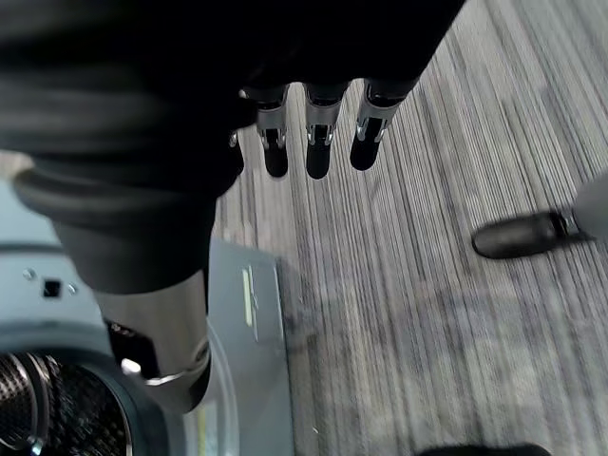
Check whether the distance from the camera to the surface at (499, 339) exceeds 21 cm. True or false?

true

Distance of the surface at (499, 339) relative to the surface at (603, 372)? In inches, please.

around 5.2 in

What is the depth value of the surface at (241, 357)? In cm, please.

around 44.2 cm

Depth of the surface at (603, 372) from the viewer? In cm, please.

around 41.4 cm

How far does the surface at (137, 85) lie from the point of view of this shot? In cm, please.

around 4.6 cm

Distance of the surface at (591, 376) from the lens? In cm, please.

around 42.0 cm

